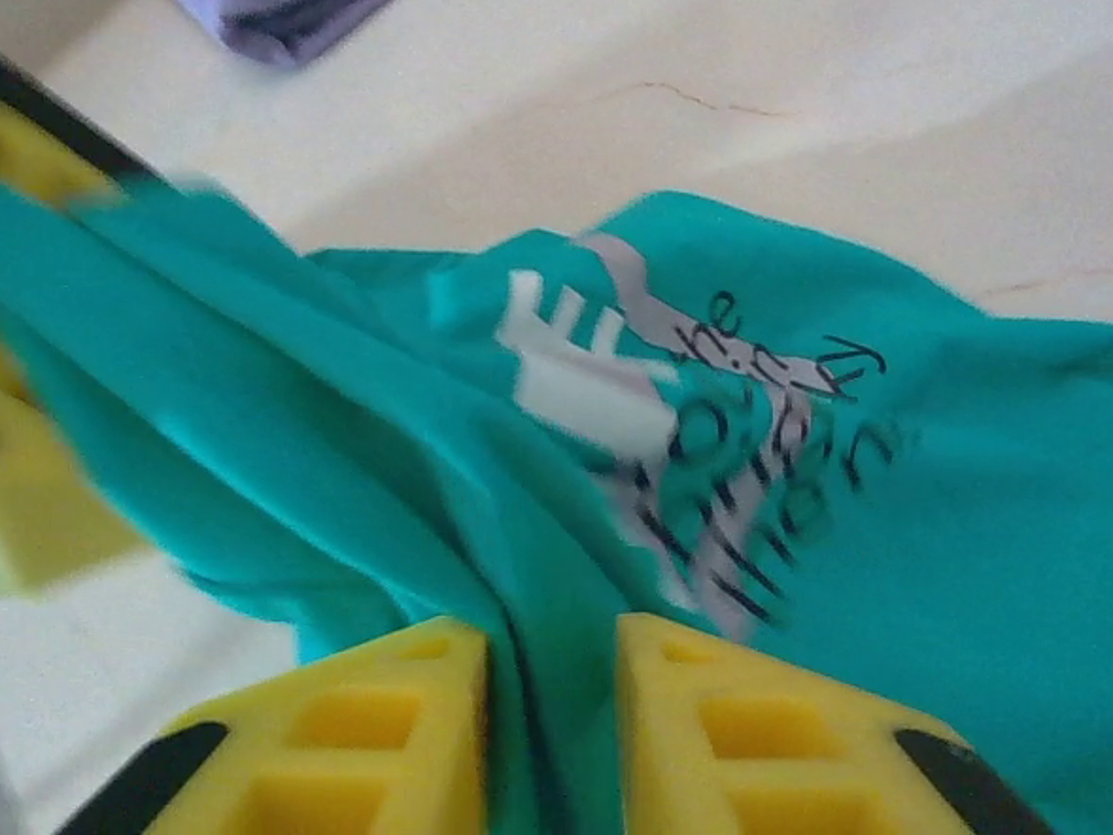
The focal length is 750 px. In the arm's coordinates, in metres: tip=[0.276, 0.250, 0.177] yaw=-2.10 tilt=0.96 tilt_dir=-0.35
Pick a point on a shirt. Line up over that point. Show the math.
Shirt: pixel (552, 682)
Spot straight below the gripper: (558, 647)
Gap right in the image ≈ 0.002 m
Gap up in the image ≈ -0.005 m
Image right, in the arm's axes = (cos(yaw), sin(yaw)) = (cos(-2.10), sin(-2.10)) = (-0.505, -0.863)
Image up, in the arm's axes = (-sin(yaw), cos(yaw)) = (0.863, -0.505)
Move = gap right × image right + gap up × image up = 0.002 × (-0.505, -0.863) + (-0.005) × (0.863, -0.505) = (-0.005, 0.001) m
Target = tip + move = (0.276, 0.250) + (-0.005, 0.001) = (0.271, 0.251) m
Length of the move = √((-0.005)² + 0.001²) = 0.005 m
Lined up to begin with (within 0.02 m)? 0.005 < 0.02, so yes
